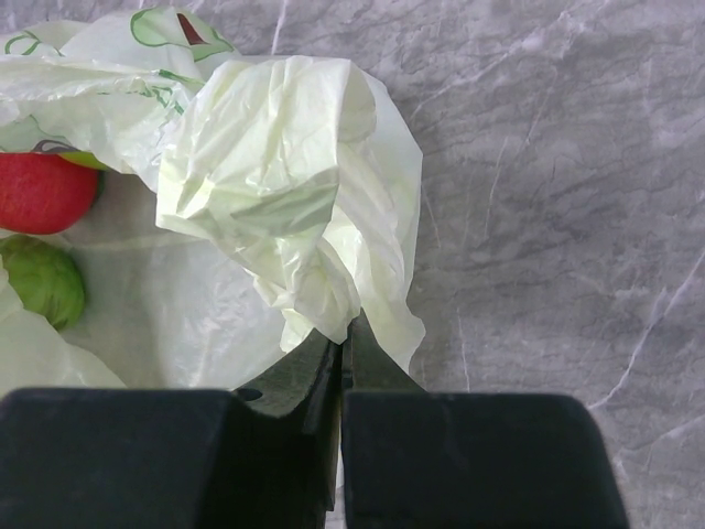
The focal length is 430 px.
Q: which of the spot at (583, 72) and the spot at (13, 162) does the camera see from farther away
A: The spot at (13, 162)
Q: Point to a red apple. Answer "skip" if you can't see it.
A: (41, 193)
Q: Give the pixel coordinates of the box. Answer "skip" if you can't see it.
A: skip
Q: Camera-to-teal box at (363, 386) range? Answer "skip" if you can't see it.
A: skip
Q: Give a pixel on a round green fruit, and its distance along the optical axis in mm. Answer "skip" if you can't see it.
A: (44, 281), 273 mm
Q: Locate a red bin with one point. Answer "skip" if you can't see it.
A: skip
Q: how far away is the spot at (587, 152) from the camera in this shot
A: Approx. 195 mm
